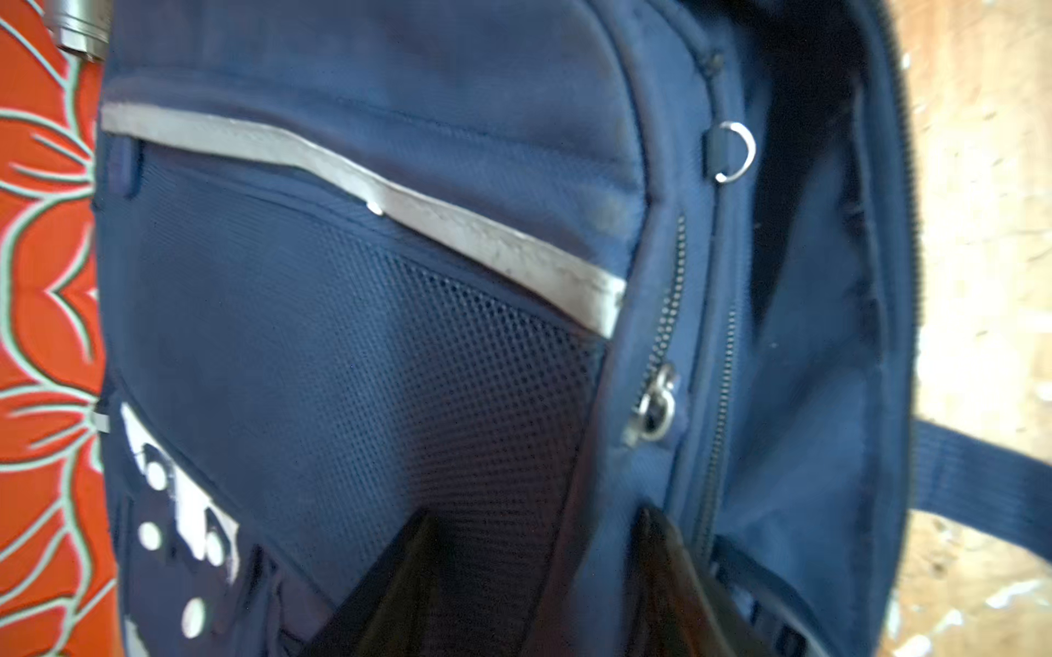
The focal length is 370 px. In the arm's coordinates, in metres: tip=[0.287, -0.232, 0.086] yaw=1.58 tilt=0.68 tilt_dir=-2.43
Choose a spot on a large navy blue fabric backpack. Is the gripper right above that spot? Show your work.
Large navy blue fabric backpack: pixel (509, 256)
Spot straight below the gripper: (529, 530)
Error right in the image ≈ 0.008 m (as if seen from straight overhead; perspective puts the point's pixel left of the landing spot)
Error up in the image ≈ 0.061 m
Image right, in the arm's axes = (cos(yaw), sin(yaw)) = (cos(1.58), sin(1.58)) = (-0.009, 1.000)
Image up, in the arm's axes = (-sin(yaw), cos(yaw)) = (-1.000, -0.009)
Move = error right × image right + error up × image up = 0.008 × (-0.009, 1.000) + 0.061 × (-1.000, -0.009) = (-0.061, 0.007) m
Goal = tip + move = (0.287, -0.232) + (-0.061, 0.007) = (0.226, -0.225) m
Distance to move = √((-0.061)² + 0.007²) = 0.061 m
Lined up (within 0.02 m)? 0.061 ≥ 0.02, so no
